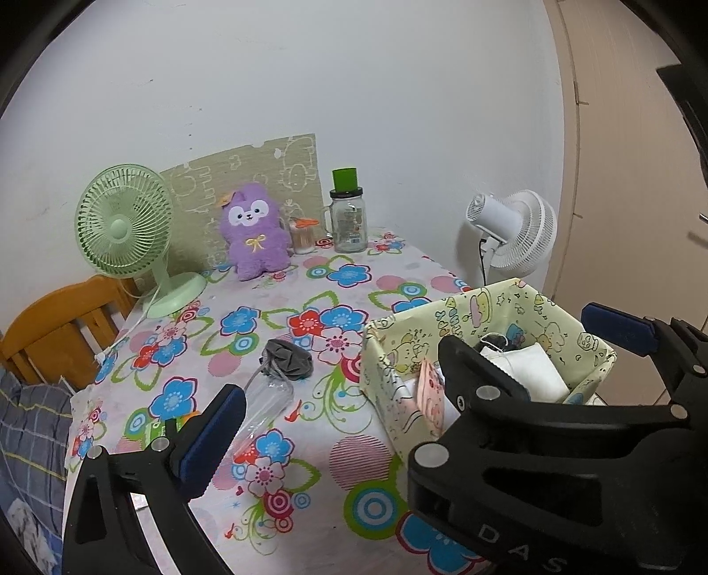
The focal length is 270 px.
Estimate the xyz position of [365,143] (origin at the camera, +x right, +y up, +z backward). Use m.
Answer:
(0.022, 0.434, -0.616)

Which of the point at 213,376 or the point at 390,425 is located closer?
the point at 390,425

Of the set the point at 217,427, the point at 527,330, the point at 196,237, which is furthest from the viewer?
the point at 196,237

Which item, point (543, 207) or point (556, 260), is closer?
point (543, 207)

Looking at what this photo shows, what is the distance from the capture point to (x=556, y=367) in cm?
23.0

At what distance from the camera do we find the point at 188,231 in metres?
0.571

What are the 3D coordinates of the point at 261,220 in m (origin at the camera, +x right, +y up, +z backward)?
(-0.205, 0.191, -0.536)

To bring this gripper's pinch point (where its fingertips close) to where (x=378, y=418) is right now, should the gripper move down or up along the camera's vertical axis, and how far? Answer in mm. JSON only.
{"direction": "down", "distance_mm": 77}

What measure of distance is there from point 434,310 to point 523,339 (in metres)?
0.128

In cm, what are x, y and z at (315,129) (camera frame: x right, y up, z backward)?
(-10.2, 44.1, -55.9)

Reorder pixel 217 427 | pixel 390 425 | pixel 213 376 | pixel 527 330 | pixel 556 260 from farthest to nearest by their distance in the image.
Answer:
pixel 556 260, pixel 213 376, pixel 527 330, pixel 390 425, pixel 217 427

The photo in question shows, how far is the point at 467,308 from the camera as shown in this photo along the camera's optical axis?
262 millimetres

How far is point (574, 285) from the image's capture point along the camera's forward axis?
0.959m

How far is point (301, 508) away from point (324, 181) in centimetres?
67.5

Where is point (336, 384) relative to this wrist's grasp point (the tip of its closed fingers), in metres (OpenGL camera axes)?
(-0.024, -0.052, -0.176)

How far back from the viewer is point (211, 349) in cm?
37.3

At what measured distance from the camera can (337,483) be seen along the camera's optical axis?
208 mm

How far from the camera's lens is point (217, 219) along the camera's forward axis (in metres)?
0.588

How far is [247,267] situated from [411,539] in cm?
54.1

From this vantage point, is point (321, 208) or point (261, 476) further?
point (321, 208)

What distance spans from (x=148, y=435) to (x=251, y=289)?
34.2 cm

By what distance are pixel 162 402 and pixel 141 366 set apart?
11.2cm

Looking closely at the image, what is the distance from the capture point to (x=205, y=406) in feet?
0.935

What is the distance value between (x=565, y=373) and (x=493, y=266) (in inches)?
24.01

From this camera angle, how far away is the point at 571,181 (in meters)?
0.799

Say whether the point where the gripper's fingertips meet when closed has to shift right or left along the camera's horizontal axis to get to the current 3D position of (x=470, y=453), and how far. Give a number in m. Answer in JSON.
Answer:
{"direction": "right", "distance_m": 0.025}

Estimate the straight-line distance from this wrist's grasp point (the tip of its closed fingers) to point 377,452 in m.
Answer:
0.144
